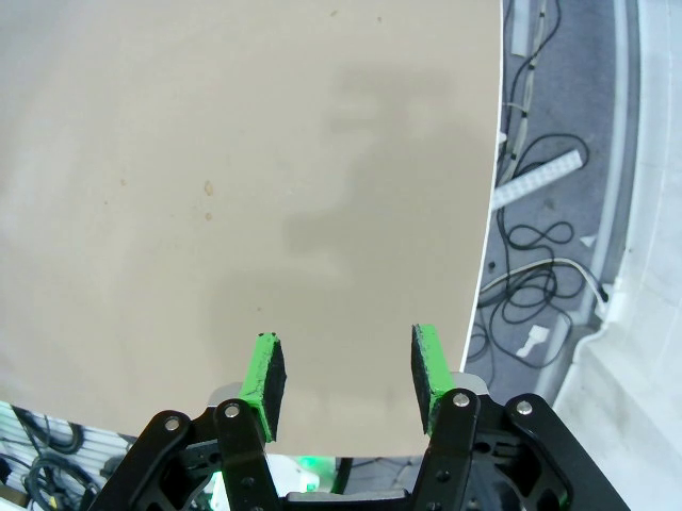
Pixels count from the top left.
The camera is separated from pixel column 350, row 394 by 35.5 centimetres.
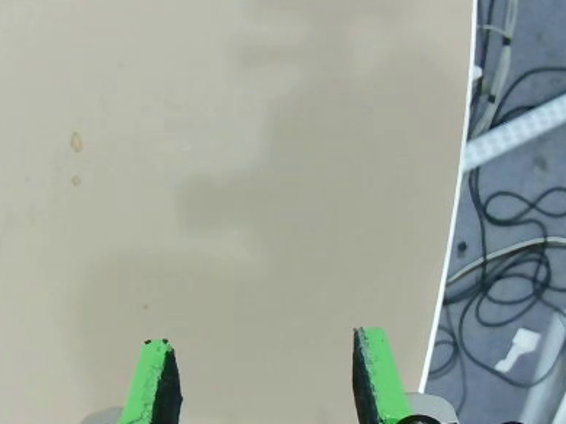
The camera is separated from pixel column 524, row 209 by 126.0 centimetres.
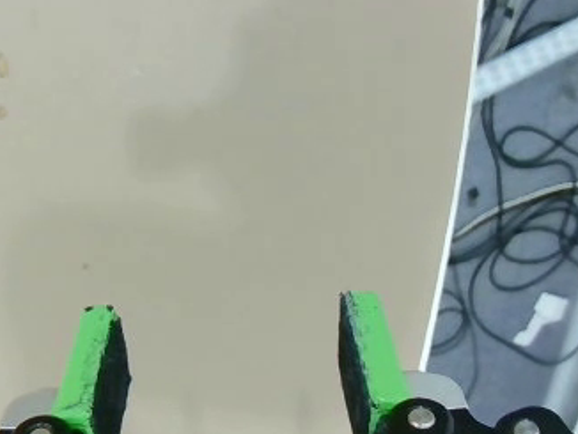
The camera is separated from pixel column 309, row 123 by 29.7 centimetres.
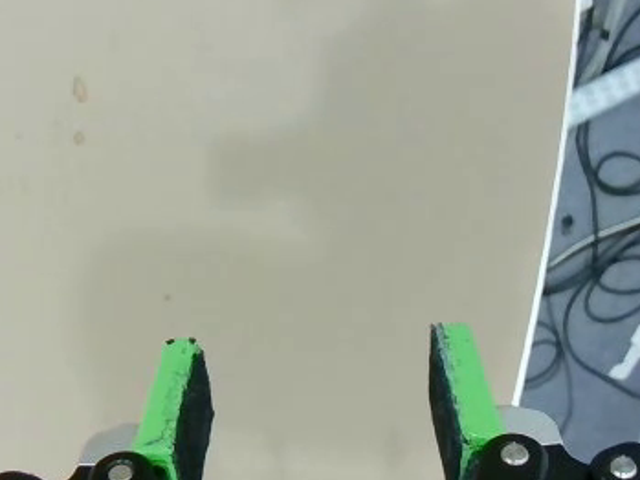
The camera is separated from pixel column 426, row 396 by 34.9 centimetres.
